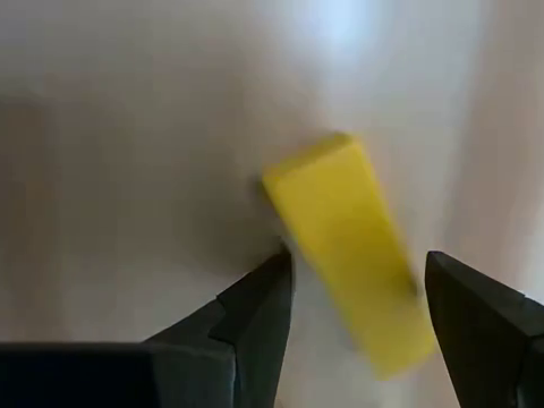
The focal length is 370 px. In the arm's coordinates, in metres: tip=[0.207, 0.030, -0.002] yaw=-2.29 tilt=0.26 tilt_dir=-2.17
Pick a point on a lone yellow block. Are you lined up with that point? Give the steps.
Lone yellow block: at (348, 263)
Going straight down, the gripper lands at: (355, 268)
Gap right in the picture ~ -0.006 m
Gap up in the picture ~ 0.007 m
Picture right, in the arm's axes = (cos(yaw), sin(yaw)) = (cos(-2.29), sin(-2.29)) = (-0.659, -0.752)
Picture up, in the arm's axes = (-sin(yaw), cos(yaw)) = (0.752, -0.659)
Move = gap right * picture right + gap up * picture up = -0.006 * (-0.659, -0.752) + 0.007 * (0.752, -0.659) = (0.009, 0.000) m
Goal = tip + move = (0.207, 0.030) + (0.009, 0.000) = (0.216, 0.030) m
Length of the move = sqrt(0.009**2 + 0.000**2) = 0.009 m
Lined up (within 0.02 m)? 0.009 < 0.02, so yes
